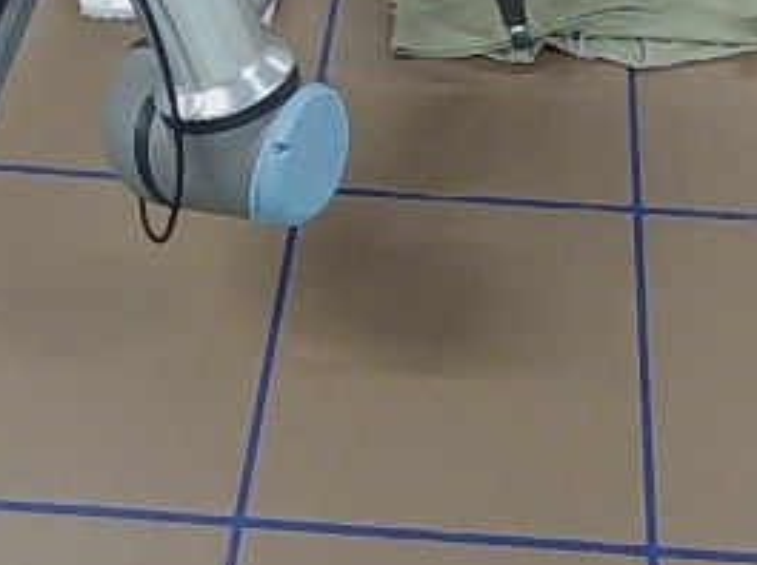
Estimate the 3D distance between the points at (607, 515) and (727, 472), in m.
0.132
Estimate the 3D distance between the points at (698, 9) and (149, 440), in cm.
89.0
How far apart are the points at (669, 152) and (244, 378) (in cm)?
57.6
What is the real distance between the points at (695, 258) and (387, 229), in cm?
35.4
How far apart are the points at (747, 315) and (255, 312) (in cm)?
53.9
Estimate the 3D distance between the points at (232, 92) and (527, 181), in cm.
53.9
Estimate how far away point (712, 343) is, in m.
1.134
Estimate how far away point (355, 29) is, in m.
1.402
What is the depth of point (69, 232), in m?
1.219
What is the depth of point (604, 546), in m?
1.011
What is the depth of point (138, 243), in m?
1.207
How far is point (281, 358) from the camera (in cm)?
112.7
